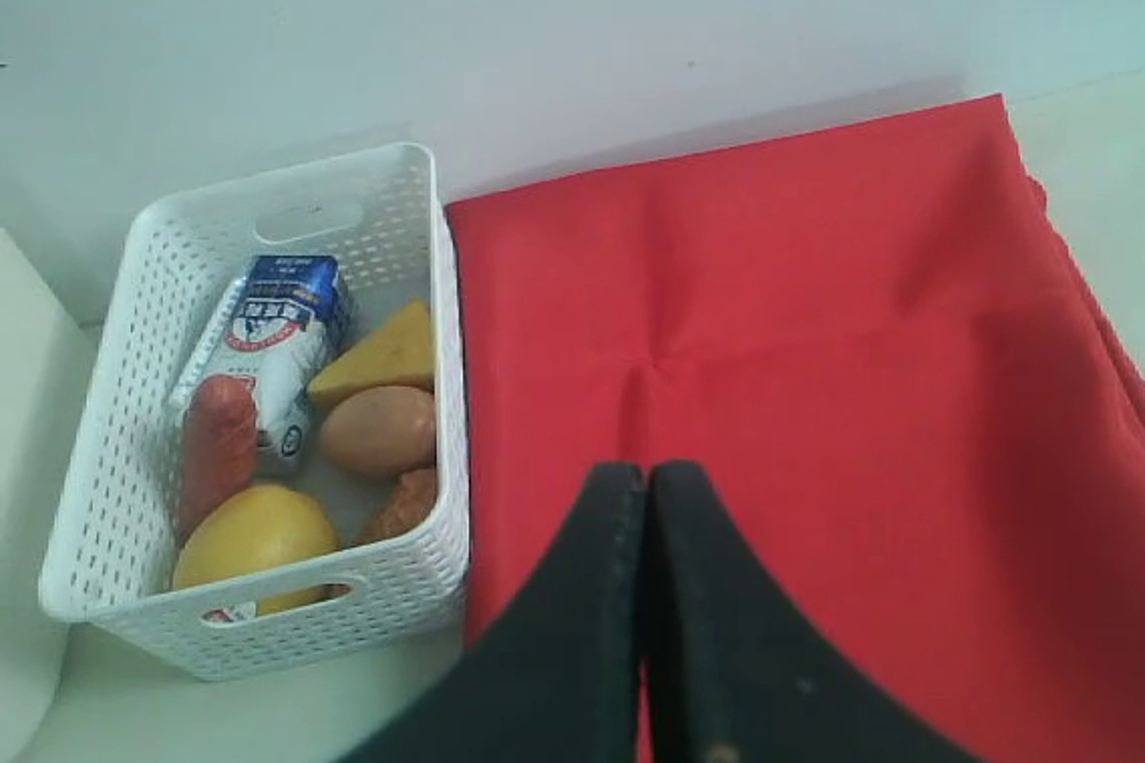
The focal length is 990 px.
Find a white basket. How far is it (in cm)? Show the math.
Position in the image: (365, 208)
Opposite edges: (233, 183), (263, 669)
Span in the image = √((263 − 233)² + (669 − 183)²) = 487 px
Actual span ≈ 22.2 cm
Distance from the camera = focal length × actual span ÷ span in the image = 990 × 22.2 ÷ 487 = 45.1 cm
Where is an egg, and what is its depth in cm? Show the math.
Position in the image: (383, 433)
Opposite edges: (377, 387), (377, 478)
Span in the image = 478 − 387 = 91 px
Actual span ≈ 4.0 cm
Distance from the camera = focal length × actual span ÷ span in the image = 990 × 4.0 ÷ 91 = 43.5 cm
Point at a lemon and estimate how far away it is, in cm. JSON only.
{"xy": [266, 528], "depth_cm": 38.9}
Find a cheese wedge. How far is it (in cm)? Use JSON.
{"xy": [395, 357], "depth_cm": 46.0}
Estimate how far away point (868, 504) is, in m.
0.406
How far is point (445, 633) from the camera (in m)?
0.408
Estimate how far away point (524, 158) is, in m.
0.529
